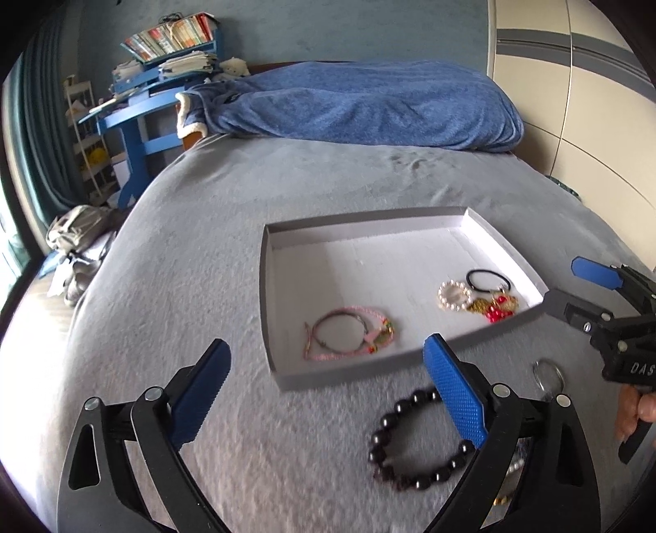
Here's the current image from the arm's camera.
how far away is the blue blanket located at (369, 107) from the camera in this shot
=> About 29.6 in.
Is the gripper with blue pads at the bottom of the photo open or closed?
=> The gripper is open.
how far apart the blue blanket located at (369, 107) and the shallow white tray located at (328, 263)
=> About 29.5 in.
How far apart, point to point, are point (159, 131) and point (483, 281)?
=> About 78.3 in.
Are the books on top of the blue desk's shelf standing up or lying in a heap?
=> They are standing upright in a row.
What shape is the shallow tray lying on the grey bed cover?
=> Rectangular
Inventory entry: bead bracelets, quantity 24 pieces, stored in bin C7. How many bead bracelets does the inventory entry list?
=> The entry lists 24 pieces.
